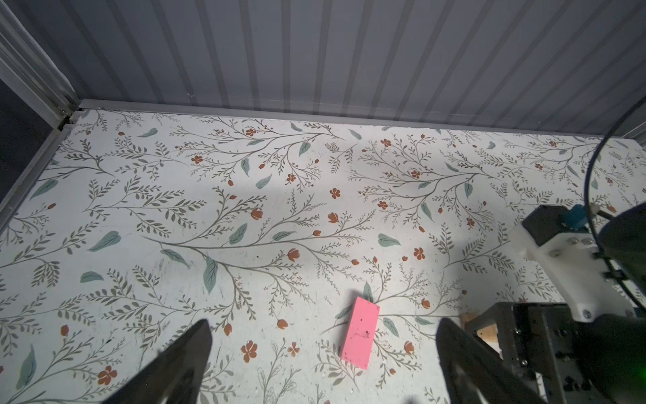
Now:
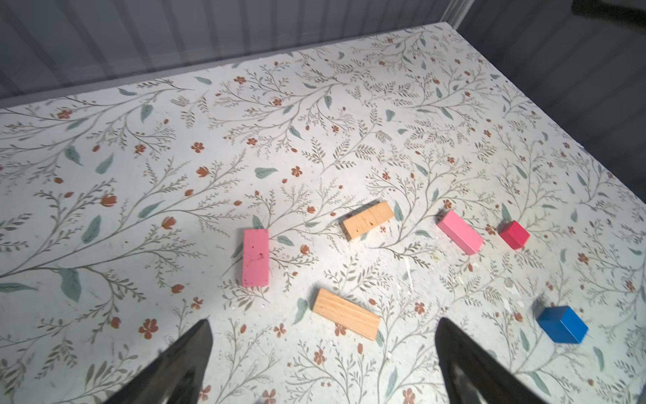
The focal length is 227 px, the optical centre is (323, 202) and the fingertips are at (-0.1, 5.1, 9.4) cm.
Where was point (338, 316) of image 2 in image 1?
out of view
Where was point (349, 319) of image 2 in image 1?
out of view
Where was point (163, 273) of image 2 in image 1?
[275, 302]
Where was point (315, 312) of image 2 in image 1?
out of view
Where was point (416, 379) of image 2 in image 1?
out of view
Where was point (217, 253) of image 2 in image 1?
[324, 305]
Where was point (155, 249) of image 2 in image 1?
[276, 275]
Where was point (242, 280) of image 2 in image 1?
[342, 351]
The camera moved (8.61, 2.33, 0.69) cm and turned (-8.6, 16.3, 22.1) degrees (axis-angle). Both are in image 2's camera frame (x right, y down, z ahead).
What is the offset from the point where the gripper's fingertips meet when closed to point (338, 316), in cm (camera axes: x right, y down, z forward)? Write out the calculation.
Same point in image 1: out of view, so can't triangulate
Depth by eye ~ 25.3 cm
Right of the camera ~ 1.7 cm
Down from the camera ~ 11.9 cm
Offset = (right, down, depth) - fingertips = (1.7, 11.9, 25.3) - (-0.1, 5.1, 9.4) = (1.8, 6.8, 15.9) cm
Between the fingers? no
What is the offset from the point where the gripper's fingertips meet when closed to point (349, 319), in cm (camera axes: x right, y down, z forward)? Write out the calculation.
Same point in image 1: out of view, so can't triangulate
Depth by eye ~ 25.4 cm
Right of the camera ~ 2.9 cm
Down from the camera ~ 12.3 cm
Offset = (right, down, depth) - fingertips = (2.9, 12.3, 25.4) - (-0.1, 5.1, 9.4) = (3.0, 7.2, 16.0) cm
Between the fingers? no
